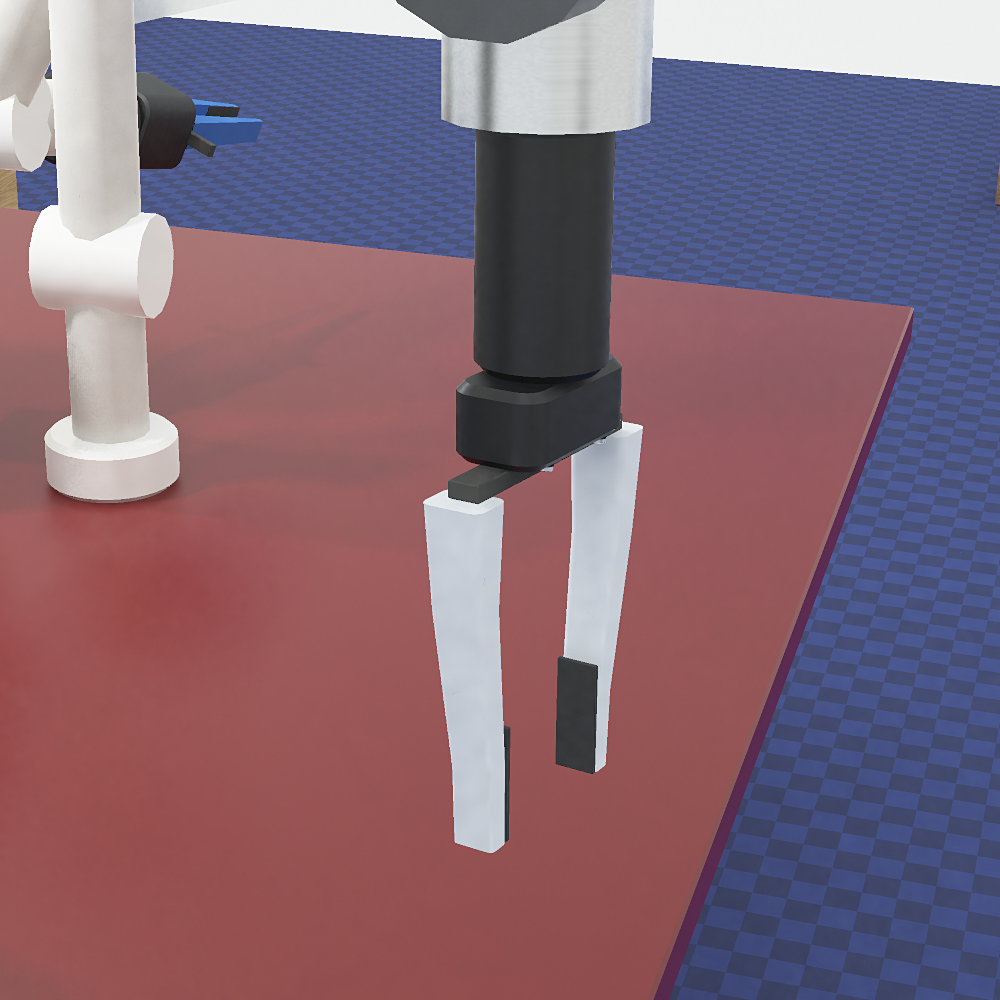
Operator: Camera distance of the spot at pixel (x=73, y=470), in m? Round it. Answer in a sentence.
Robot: It's roughly 1.4 metres from the lens.
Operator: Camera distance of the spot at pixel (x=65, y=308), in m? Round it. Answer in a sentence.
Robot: It's roughly 1.3 metres from the lens.
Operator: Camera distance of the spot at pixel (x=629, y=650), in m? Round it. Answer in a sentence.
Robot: It's roughly 1.2 metres from the lens.
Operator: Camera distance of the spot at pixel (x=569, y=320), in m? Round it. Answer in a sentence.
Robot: It's roughly 0.6 metres from the lens.
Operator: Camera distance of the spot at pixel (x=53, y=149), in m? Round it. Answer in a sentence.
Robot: It's roughly 1.4 metres from the lens.
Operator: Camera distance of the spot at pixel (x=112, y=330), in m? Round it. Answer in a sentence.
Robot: It's roughly 1.3 metres from the lens.
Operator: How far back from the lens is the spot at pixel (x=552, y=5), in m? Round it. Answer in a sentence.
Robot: Its depth is about 0.6 metres.
